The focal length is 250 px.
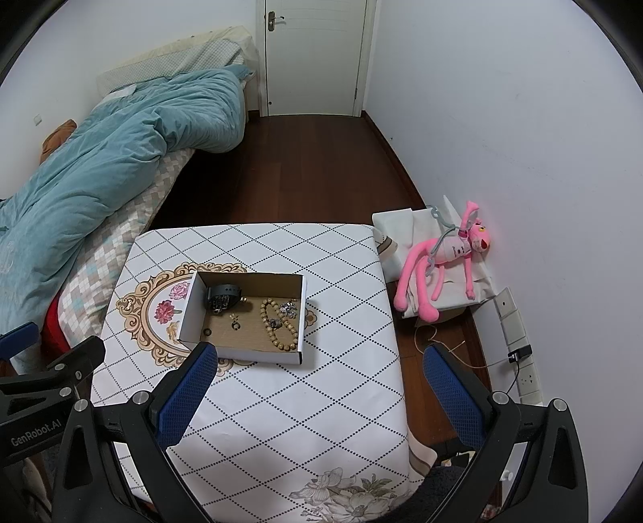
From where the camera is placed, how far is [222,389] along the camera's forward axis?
330 mm

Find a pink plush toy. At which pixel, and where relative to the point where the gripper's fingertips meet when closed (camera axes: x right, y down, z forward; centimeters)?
(445,258), offset (42.4, -8.7, 63.7)

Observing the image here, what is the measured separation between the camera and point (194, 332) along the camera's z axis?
34.9cm

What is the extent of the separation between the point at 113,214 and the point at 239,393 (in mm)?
587

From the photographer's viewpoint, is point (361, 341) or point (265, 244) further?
point (265, 244)

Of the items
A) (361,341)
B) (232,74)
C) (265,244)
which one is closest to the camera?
(361,341)

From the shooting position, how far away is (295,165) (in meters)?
1.423

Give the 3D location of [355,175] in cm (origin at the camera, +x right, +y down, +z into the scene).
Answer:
(21.6, -58.5, 139.6)

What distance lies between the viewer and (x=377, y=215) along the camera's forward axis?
2.975 ft

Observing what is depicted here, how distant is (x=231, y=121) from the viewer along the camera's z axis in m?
1.040

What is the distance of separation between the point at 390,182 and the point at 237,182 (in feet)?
2.985

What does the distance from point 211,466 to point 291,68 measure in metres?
2.371

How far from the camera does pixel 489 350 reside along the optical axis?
0.699m

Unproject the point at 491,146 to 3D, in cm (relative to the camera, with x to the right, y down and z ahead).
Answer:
(56.7, -42.0, 59.3)

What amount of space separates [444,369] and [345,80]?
232.8 cm

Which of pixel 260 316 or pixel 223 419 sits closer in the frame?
pixel 223 419

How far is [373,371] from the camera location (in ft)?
1.180

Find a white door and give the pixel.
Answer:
[314,56]

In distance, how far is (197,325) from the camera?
1.188 feet
